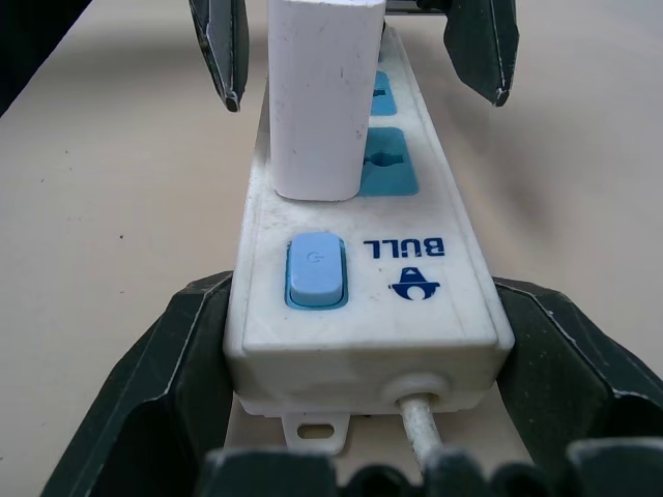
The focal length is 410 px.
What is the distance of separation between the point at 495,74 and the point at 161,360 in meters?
0.106

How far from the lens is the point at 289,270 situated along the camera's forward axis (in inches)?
3.17

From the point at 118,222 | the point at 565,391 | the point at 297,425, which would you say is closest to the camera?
the point at 565,391

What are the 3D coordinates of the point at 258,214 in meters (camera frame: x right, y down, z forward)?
(-0.016, -0.008, 0.096)

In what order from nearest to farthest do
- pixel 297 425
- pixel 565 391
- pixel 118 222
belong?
1. pixel 565 391
2. pixel 297 425
3. pixel 118 222

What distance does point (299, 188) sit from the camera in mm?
96

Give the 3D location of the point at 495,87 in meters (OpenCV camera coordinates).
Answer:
(0.045, -0.043, 0.108)

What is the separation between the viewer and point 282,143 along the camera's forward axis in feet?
0.295

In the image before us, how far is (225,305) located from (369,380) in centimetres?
3.2

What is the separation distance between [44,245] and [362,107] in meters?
0.111

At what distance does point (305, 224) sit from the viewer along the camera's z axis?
0.094 metres

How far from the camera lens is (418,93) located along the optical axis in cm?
13.8

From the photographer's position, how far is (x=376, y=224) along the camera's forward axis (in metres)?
0.094

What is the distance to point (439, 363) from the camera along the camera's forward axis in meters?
0.076

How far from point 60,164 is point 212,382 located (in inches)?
5.32

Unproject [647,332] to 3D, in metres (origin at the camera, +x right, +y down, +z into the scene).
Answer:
(0.092, 0.024, 0.115)

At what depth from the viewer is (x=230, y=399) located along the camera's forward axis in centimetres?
8.0

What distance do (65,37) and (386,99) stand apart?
0.719ft

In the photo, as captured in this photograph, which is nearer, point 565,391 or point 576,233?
point 565,391

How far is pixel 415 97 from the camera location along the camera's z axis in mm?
136

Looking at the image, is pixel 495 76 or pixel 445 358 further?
pixel 495 76

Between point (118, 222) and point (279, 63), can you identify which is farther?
point (118, 222)

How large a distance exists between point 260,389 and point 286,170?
0.157 feet
